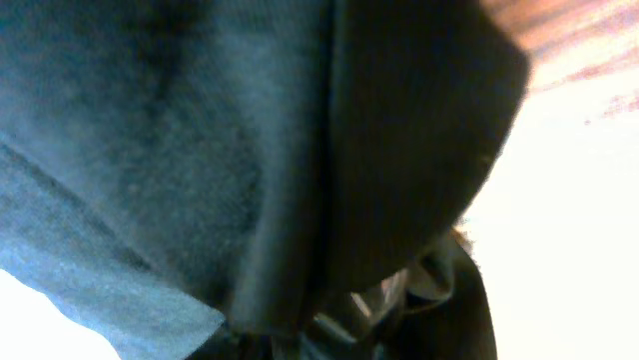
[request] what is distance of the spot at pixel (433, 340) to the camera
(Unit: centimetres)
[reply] 6.7cm
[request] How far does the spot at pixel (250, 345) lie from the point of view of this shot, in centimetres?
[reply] 6.1cm
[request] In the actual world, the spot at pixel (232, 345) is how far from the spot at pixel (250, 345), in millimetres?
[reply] 5mm
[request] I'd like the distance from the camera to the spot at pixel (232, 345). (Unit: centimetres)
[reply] 5.8cm
